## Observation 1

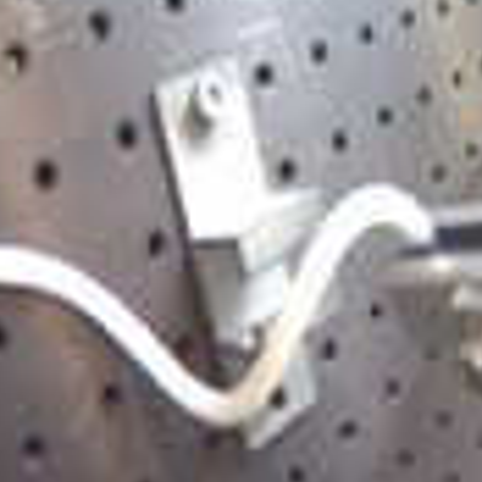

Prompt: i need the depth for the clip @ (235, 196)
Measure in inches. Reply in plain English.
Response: From the viewpoint of this photo, the clip @ (235, 196) is 7 inches away.

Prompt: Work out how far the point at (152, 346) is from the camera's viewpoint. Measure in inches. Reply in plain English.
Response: The point at (152, 346) sits 6 inches from the camera.

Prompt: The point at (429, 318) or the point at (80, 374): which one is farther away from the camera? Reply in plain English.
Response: Ranking the point at (429, 318) and the point at (80, 374) by depth, the farther comes out as the point at (80, 374).

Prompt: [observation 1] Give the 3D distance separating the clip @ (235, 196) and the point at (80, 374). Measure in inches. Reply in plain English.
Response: The point at (80, 374) lies at a distance from the clip @ (235, 196) of about 2 inches.

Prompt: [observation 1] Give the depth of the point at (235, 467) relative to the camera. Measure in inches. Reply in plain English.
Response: The point at (235, 467) appears at a camera distance of 7 inches.

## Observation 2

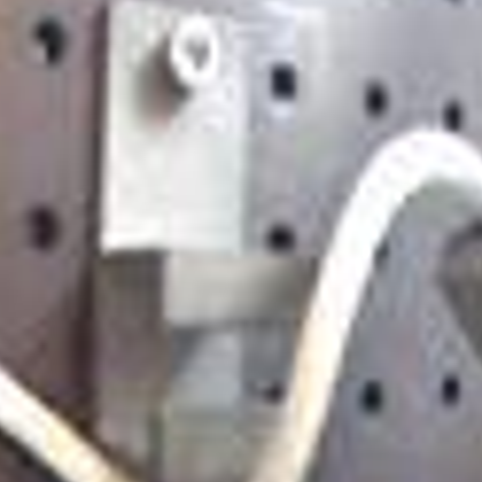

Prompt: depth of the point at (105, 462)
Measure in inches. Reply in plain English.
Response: The point at (105, 462) is at a depth of 5 inches.

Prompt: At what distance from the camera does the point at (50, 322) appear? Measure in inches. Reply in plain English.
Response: In this image, the depth of the point at (50, 322) is roughly 5 inches.

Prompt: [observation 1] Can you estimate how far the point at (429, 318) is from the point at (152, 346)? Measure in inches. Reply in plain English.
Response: Taking depth into account, the point at (152, 346) and the point at (429, 318) are 3 inches apart.

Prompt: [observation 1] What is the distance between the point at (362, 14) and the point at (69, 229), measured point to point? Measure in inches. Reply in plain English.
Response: The distance of the point at (362, 14) from the point at (69, 229) is about 5 inches.

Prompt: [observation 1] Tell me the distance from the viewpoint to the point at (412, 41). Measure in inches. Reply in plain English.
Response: The distance between the camera and the point at (412, 41) comes out to 9 inches.

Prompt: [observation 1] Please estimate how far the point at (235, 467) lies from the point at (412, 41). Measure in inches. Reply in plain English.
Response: The direct distance between the point at (235, 467) and the point at (412, 41) works out to 5 inches.

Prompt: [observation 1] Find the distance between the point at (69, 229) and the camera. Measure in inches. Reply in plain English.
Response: The camera sees the point at (69, 229) at a depth of 6 inches.

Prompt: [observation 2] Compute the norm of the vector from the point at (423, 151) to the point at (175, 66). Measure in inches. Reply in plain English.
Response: From the point at (423, 151) to the point at (175, 66) it is 2 inches.

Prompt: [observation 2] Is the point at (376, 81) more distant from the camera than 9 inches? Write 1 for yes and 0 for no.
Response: 0

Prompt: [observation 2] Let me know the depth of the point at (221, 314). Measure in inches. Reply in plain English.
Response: Along the camera's viewing axis, the point at (221, 314) is 5 inches out.

